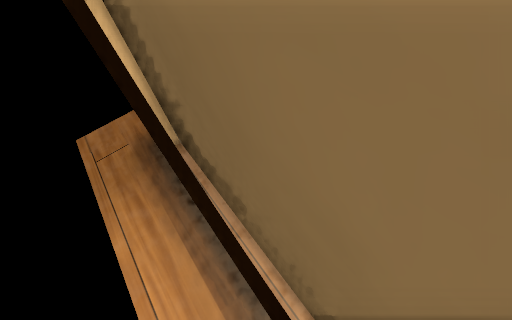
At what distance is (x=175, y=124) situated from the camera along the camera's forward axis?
87.1cm

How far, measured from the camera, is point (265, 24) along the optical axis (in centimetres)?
15.1

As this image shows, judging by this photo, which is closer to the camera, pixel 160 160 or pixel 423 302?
pixel 423 302

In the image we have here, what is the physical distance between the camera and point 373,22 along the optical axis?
9.5 cm

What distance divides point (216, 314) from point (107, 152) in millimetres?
779

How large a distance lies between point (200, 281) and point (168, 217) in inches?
9.35

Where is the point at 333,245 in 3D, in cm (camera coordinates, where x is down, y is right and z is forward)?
(7.7, 7.0, 25.5)

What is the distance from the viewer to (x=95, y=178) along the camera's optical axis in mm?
1051

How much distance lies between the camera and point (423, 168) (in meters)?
0.11

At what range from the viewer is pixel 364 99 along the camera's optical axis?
0.12 meters

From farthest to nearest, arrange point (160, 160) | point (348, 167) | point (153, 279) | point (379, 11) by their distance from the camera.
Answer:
point (160, 160), point (153, 279), point (348, 167), point (379, 11)

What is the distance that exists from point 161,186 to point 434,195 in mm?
949

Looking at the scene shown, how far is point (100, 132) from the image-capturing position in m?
1.22

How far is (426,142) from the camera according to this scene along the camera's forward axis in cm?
10.4

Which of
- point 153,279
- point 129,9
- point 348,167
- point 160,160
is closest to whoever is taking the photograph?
point 348,167

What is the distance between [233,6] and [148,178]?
92.9cm

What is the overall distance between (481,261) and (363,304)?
7.54 inches

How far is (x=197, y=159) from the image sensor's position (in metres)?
0.90

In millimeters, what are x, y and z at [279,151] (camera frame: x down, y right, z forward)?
(-7, 20, 239)

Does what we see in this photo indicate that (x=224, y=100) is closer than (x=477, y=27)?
No

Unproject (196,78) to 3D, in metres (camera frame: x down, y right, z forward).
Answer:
(-0.098, -0.071, 0.339)

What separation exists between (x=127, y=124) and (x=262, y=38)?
120.4cm

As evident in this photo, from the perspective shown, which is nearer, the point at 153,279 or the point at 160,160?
the point at 153,279
